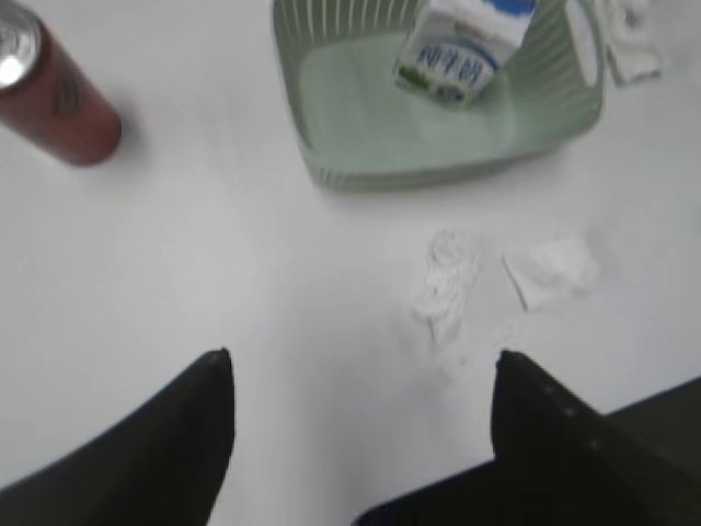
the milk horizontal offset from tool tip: 67 millimeters right.
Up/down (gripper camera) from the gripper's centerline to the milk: Up.
